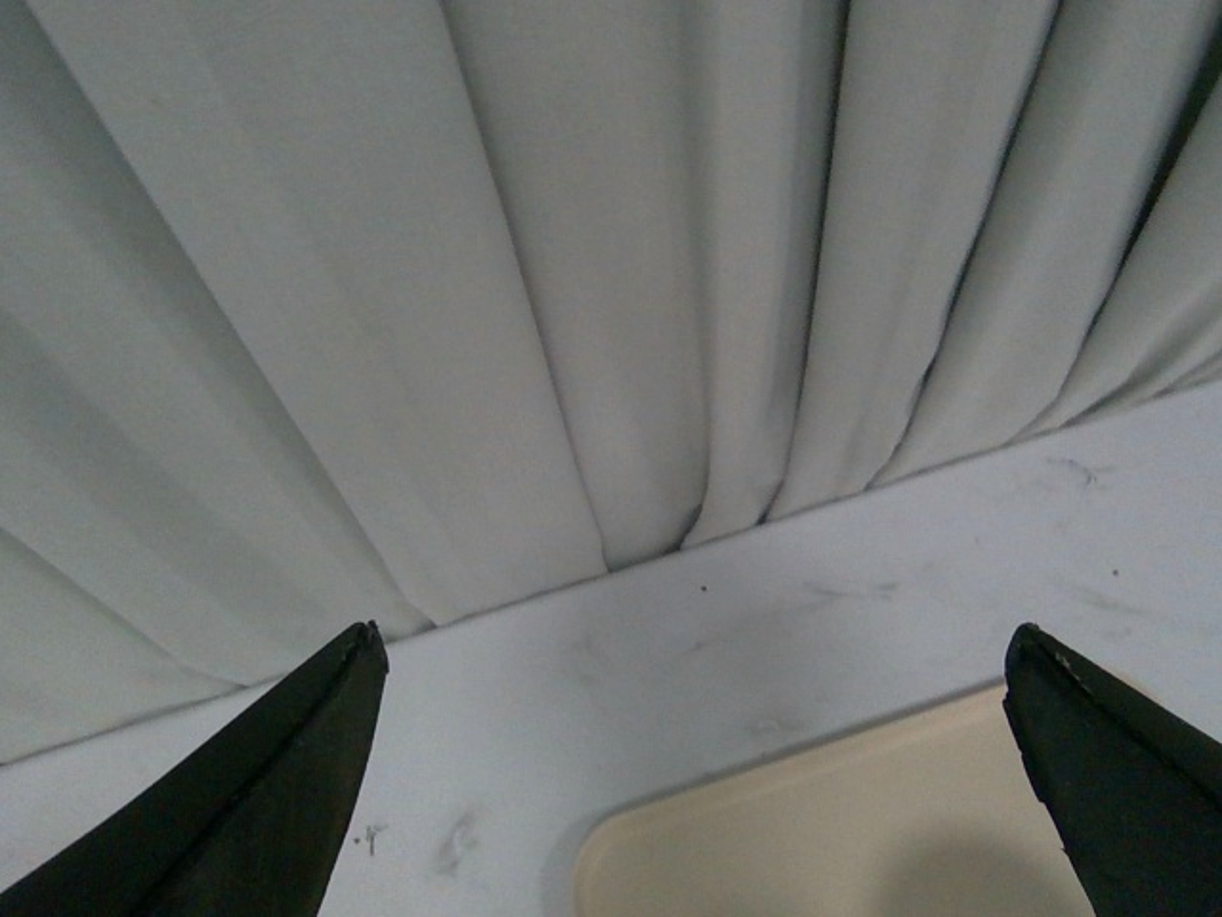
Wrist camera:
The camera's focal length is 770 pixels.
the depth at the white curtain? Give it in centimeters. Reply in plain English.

That's 26.3 centimetres.

